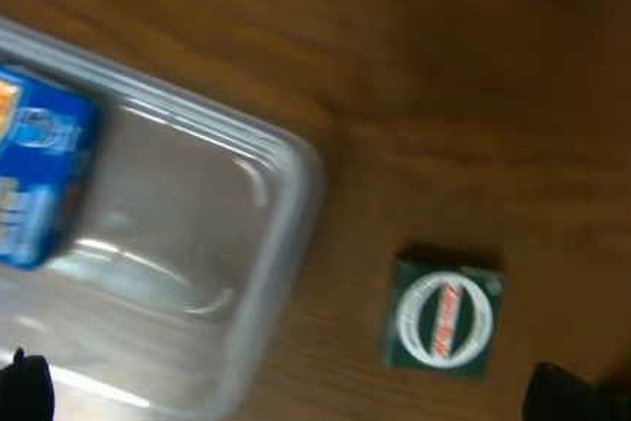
(1) Which side border of the image, right or left, has more space between it and the container at (148,307)?
[A] left [B] right
Solution: B
(2) As a diptych made by cutting this image in two, which panel omits the part of the container at (148,307), left or right?
[A] right [B] left
Solution: A
